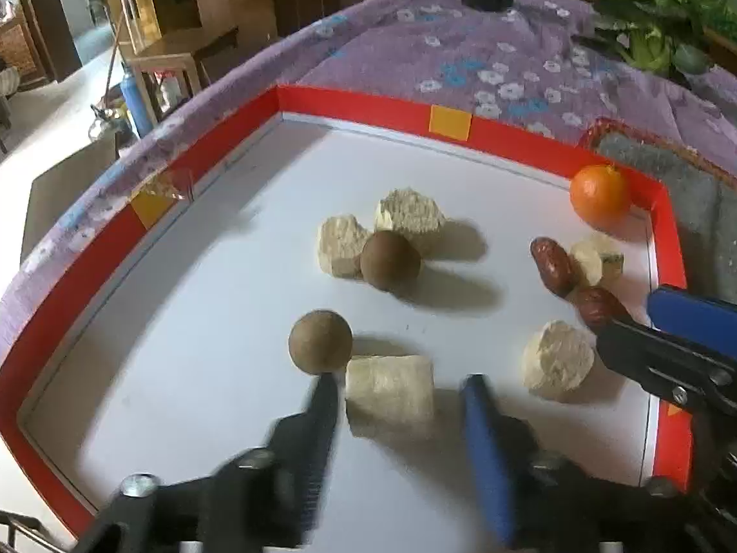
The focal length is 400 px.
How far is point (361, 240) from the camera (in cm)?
15.9
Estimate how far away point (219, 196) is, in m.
0.202
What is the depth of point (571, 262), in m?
0.162
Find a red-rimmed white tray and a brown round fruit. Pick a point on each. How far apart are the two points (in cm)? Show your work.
Red-rimmed white tray: pixel (151, 361), depth ~ 14.2 cm
Brown round fruit: pixel (319, 338), depth ~ 12.9 cm
Offset in the image plane ~ 7.9 cm
Depth offset = 14.2 - 12.9 = 1.3 cm
Straight-line distance = sqrt(offset in the image plane**2 + depth offset**2) = sqrt(7.9**2 + 1.3**2) = 8.0 cm
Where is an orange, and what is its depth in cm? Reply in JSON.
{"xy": [598, 192], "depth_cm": 17.9}
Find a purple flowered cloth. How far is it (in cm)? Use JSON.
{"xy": [409, 41], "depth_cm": 34.4}
